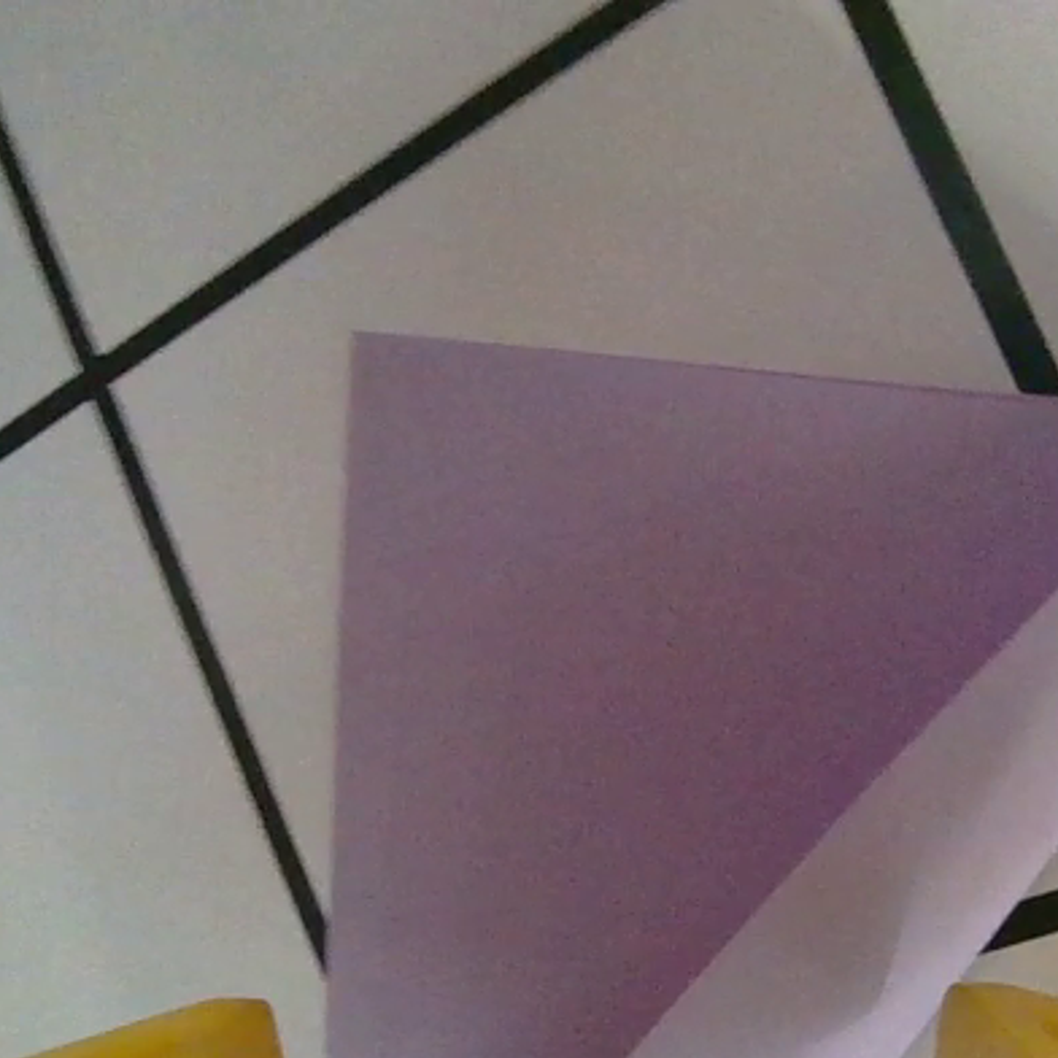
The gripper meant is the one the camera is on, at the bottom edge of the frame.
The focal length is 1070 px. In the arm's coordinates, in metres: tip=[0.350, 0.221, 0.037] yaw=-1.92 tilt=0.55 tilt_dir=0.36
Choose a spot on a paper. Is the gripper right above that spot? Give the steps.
Paper: pixel (746, 676)
Going straight down, the gripper lands at: (675, 974)
Error right in the image ≈ 0.008 m
Error up in the image ≈ 0.032 m
Image right, in the arm's axes = (cos(yaw), sin(yaw)) = (cos(-1.92), sin(-1.92)) = (-0.342, -0.940)
Image up, in the arm's axes = (-sin(yaw), cos(yaw)) = (0.940, -0.342)
Move = error right × image right + error up × image up = 0.008 × (-0.342, -0.940) + 0.032 × (0.940, -0.342) = (0.027, -0.018) m
New position = tip + move = (0.350, 0.221) + (0.027, -0.018) = (0.377, 0.203) m
Length of the move = √(0.027² + (-0.018)²) = 0.032 m
Lined up (within 0.02 m)? 0.032 ≥ 0.02, so no
